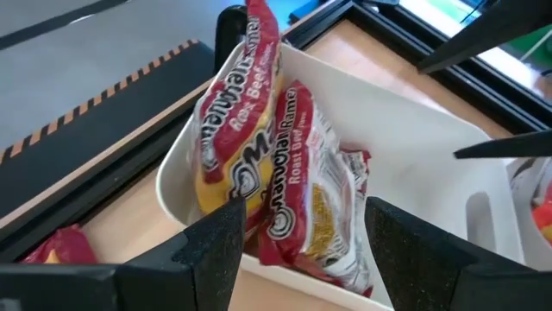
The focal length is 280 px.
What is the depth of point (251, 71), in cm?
12.9
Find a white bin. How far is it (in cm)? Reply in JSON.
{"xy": [453, 191], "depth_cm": 22.3}
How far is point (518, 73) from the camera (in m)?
0.350
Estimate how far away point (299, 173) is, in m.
0.141
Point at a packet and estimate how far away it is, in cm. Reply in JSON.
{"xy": [235, 108], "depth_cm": 11.9}
